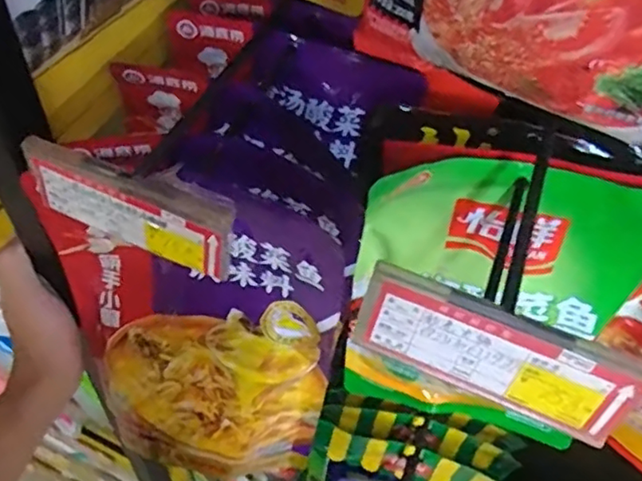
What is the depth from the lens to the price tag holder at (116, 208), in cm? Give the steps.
Edge pixels: (25, 158), (230, 242)
Physical size across the line of sight ~ 9.9 cm
Size in the image = sqrt((230 - 25)**2 + (242 - 158)**2) = 222 px
Focal length ~ 610 px
Depth = focal length * physical size / size in the image = 610 * 9.9 / 222 = 27.2 cm
